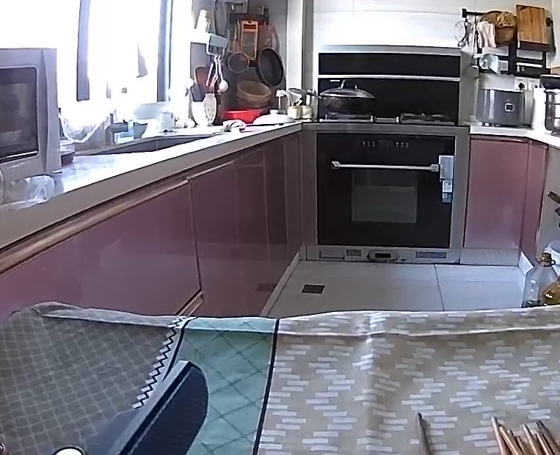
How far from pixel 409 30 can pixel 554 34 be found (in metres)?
0.983

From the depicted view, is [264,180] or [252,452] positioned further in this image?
[264,180]

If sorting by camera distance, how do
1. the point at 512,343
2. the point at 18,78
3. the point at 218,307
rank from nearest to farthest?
the point at 512,343 < the point at 18,78 < the point at 218,307

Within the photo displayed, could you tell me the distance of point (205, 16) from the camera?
2.269 m

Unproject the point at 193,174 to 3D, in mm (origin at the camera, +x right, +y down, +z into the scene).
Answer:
(-236, -141, 1198)

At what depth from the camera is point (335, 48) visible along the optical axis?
107.19 inches

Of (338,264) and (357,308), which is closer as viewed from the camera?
(357,308)

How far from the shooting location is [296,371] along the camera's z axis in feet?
1.127

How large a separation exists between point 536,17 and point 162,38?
2.326 metres

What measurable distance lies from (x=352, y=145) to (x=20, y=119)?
191.4 cm

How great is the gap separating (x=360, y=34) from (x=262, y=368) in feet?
9.252

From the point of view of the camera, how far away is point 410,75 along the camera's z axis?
2.626 metres

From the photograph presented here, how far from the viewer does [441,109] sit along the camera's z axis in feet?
8.559

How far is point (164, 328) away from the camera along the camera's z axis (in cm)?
40.1

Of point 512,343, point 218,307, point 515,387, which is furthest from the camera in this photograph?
point 218,307

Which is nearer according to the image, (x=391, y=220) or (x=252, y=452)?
(x=252, y=452)

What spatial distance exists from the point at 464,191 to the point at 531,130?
20.77 inches

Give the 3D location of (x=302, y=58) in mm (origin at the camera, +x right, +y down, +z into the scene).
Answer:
(113, -1103, 2824)

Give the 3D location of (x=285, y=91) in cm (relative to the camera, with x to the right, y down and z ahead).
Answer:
(1.0, -85.7, 278.6)

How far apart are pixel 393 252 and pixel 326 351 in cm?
225.0

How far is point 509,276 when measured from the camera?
2.225 m

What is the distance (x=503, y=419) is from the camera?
0.262 meters

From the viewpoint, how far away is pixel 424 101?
8.605 ft
